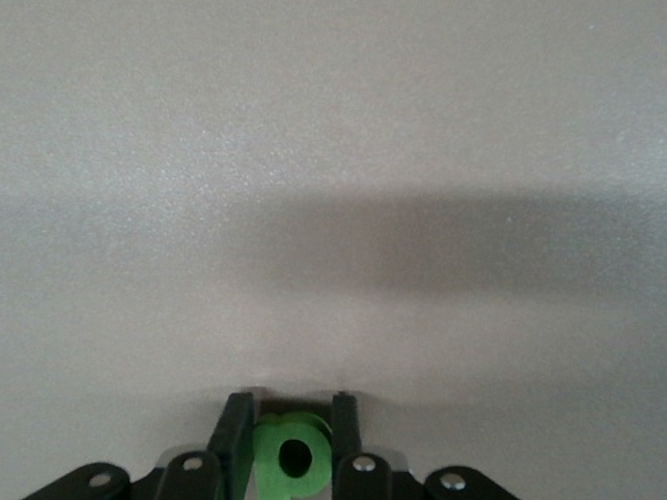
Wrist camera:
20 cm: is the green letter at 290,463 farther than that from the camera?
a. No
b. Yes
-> a.
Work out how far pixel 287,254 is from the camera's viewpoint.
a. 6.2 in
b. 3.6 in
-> a.
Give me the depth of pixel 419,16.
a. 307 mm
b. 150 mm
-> b.
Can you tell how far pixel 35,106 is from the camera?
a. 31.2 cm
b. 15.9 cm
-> b.
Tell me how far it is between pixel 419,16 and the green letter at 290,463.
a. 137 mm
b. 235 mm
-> a.
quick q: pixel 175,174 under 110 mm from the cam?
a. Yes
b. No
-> b.
